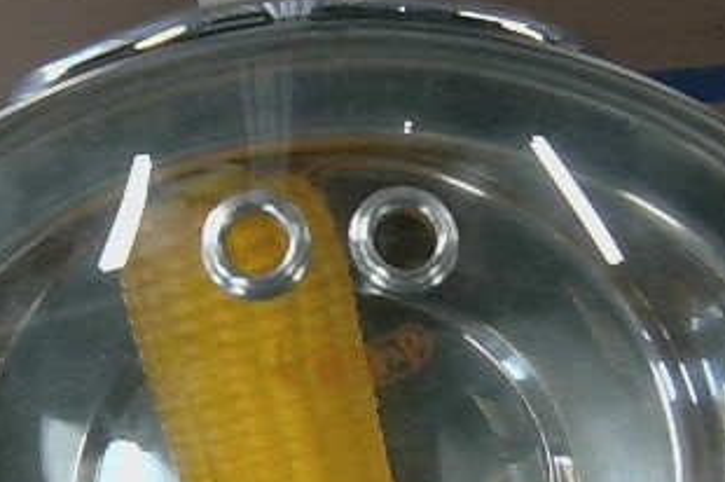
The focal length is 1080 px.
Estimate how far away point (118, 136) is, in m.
0.187
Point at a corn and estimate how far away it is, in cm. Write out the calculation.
Location: (281, 469)
Edges: (163, 427), (372, 375)
Apparent size = √((372 - 163)² + (427 - 375)²) = 215 px
True size ≈ 4.7 cm
Distance = focal length · true size / apparent size = 1080 · 4.7 / 215 = 23.6 cm
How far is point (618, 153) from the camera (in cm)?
18.9
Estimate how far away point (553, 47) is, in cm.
18.2
